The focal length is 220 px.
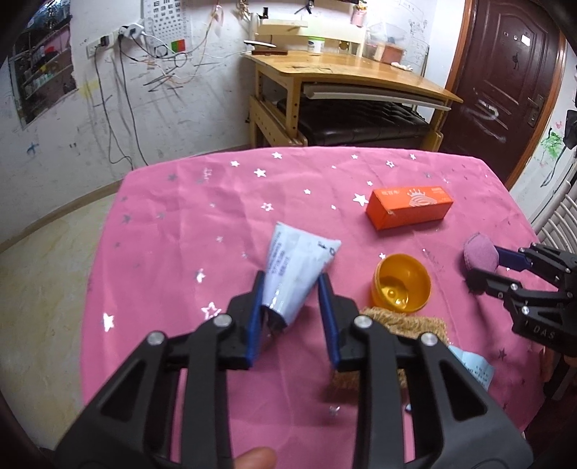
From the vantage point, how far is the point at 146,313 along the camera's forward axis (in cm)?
11.8

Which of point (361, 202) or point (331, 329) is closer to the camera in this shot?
point (331, 329)

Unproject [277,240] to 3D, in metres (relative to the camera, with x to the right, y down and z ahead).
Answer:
(-0.008, 0.007, 0.133)

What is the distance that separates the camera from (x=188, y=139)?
1.23 meters

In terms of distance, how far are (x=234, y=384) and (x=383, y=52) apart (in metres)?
1.66

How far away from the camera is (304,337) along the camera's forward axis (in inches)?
4.75

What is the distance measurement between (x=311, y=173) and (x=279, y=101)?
96.7 centimetres

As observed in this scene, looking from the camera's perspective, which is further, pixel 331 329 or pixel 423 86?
pixel 423 86

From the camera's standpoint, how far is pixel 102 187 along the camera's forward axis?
3.624 ft

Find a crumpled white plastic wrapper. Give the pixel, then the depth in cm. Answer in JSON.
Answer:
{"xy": [296, 274], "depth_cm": 11.4}

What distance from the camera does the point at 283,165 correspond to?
0.22 m

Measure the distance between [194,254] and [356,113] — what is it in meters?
1.11

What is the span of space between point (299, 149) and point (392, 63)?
4.871 feet

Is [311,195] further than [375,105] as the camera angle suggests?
No

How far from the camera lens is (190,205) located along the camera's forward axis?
17.9 centimetres

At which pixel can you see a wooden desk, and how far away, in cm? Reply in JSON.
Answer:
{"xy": [346, 72], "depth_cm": 62.0}

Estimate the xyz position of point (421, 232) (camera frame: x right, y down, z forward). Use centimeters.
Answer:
(11.8, 0.4, 17.8)

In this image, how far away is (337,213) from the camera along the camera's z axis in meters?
0.18

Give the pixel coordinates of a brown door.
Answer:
(505, 83)

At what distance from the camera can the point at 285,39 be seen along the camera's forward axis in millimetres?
937
